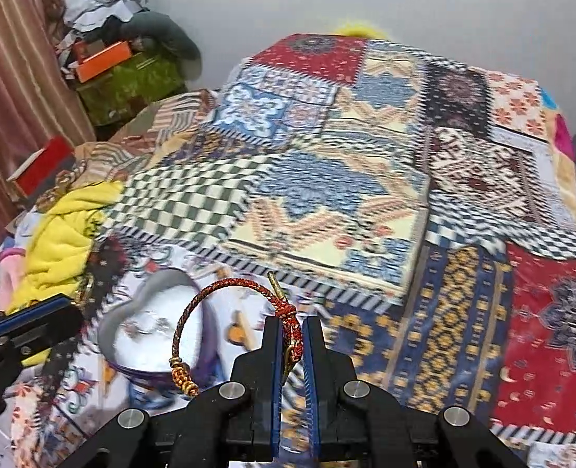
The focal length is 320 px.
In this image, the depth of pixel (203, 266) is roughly 0.3 m.
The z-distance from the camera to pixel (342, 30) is 1.2 m.
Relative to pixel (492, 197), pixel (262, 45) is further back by 1.0 m.
